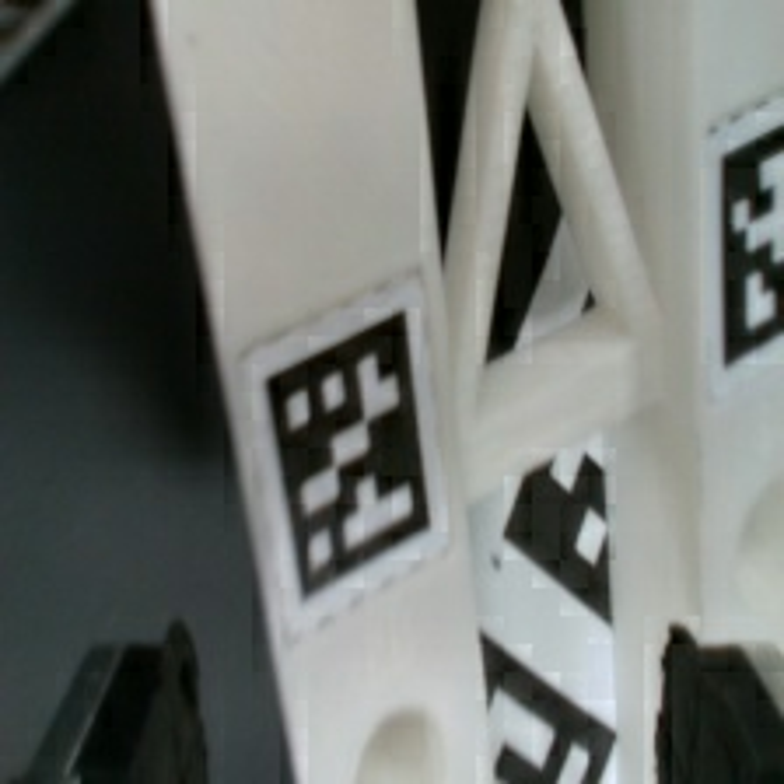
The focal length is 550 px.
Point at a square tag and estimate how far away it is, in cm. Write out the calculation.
Pixel: (344, 404)
Edges: (260, 468), (434, 448)
Apparent size = sqrt((434 - 260)^2 + (468 - 448)^2) = 175 px
Physical size: about 2.5 cm
Depth = focal length * physical size / apparent size = 550 * 2.5 / 175 = 7.9 cm
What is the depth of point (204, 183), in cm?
6.7
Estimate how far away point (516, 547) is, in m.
0.124
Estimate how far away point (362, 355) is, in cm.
7.5
